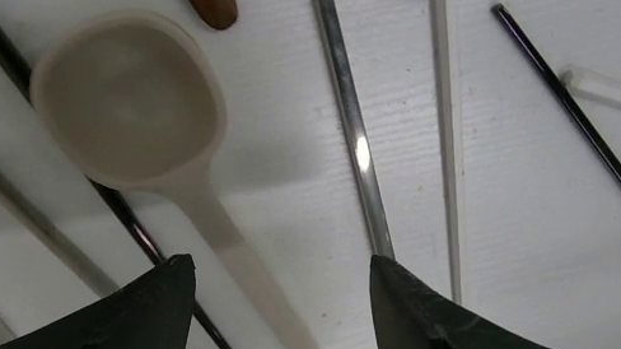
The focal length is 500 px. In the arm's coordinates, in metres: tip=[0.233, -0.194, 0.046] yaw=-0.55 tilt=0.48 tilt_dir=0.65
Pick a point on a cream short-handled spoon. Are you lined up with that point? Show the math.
Cream short-handled spoon: at (125, 92)
Going straight down, the gripper lands at: (263, 214)
Offset right in the picture ≈ -0.040 m
Offset up in the picture ≈ 0.048 m
Picture right, in the arm's axes = (cos(yaw), sin(yaw)) = (cos(-0.55), sin(-0.55)) = (0.853, -0.523)
Picture up, in the arm's axes = (-sin(yaw), cos(yaw)) = (0.523, 0.853)
Move = offset right * picture right + offset up * picture up = -0.040 * (0.853, -0.523) + 0.048 * (0.523, 0.853) = (-0.009, 0.062) m
New position = tip + move = (0.233, -0.194) + (-0.009, 0.062) = (0.224, -0.132) m
Length of the move = sqrt((-0.009)^2 + 0.062^2) = 0.063 m
Lined up (within 0.02 m)? 0.063 >= 0.02, so no
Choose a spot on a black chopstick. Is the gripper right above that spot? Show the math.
Black chopstick: at (566, 101)
Going straight down, the gripper lands at: (263, 214)
Offset right in the picture ≈ 0.113 m
Offset up in the picture ≈ 0.036 m
Picture right, in the arm's axes = (cos(yaw), sin(yaw)) = (cos(-0.55), sin(-0.55)) = (0.853, -0.523)
Picture up, in the arm's axes = (-sin(yaw), cos(yaw)) = (0.523, 0.853)
Move = offset right * picture right + offset up * picture up = 0.113 * (0.853, -0.523) + 0.036 * (0.523, 0.853) = (0.115, -0.028) m
New position = tip + move = (0.233, -0.194) + (0.115, -0.028) = (0.348, -0.222) m
Length of the move = sqrt(0.115^2 + (-0.028)^2) = 0.118 m
Lined up (within 0.02 m)? 0.118 >= 0.02, so no
